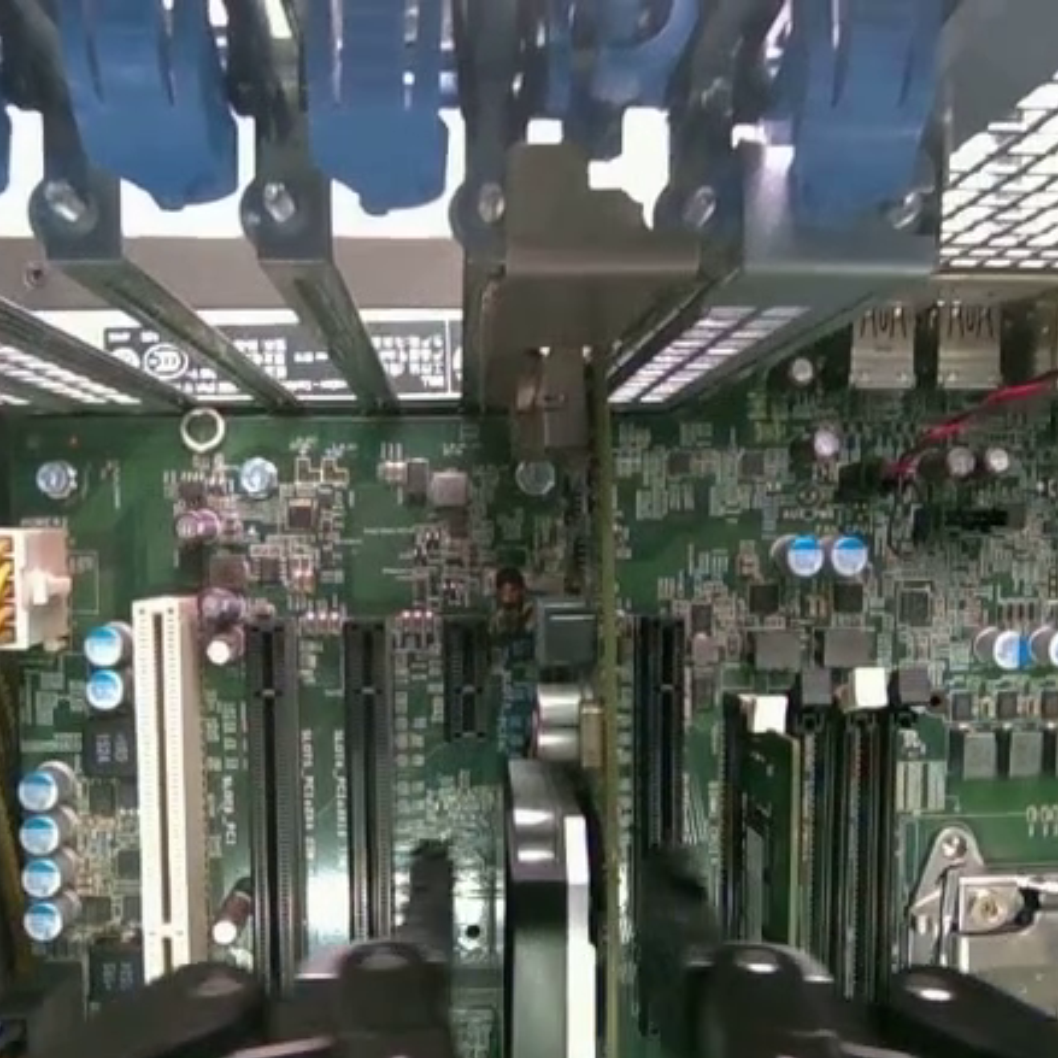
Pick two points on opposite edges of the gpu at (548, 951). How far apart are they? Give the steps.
Real size ~ 1.3 cm
Edge pixels: (507, 952), (597, 950)
Size in pixels = sqrt((597 - 507)**2 + (952 - 950)**2) = 90 px
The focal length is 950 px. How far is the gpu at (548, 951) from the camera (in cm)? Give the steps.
Depth = focal length * real size / size in pixels = 950 * 1.3 / 90 = 13.7 cm
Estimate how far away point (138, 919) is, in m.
0.202
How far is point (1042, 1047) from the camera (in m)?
0.086
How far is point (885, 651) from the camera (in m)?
0.208
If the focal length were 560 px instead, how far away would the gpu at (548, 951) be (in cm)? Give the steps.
Depth = focal length * real size / size in pixels = 560 * 1.3 / 90 = 8.1 cm
